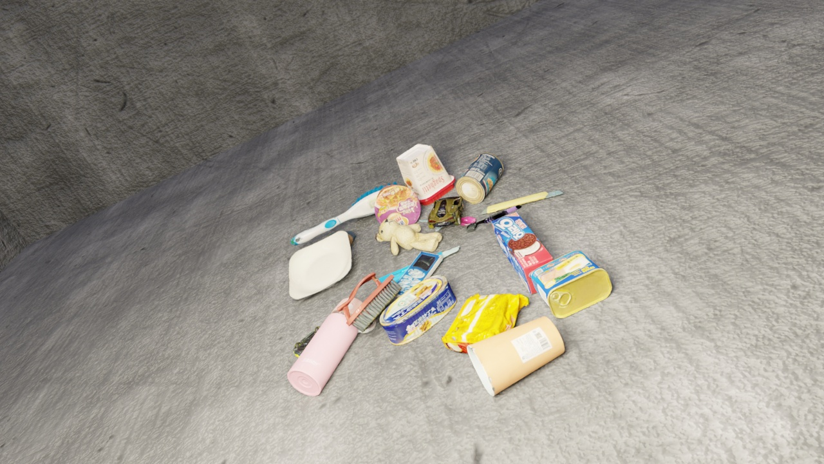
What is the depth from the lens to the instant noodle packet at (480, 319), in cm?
95.8
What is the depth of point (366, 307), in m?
1.05
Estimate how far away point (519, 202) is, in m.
1.26
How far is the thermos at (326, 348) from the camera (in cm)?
107.1
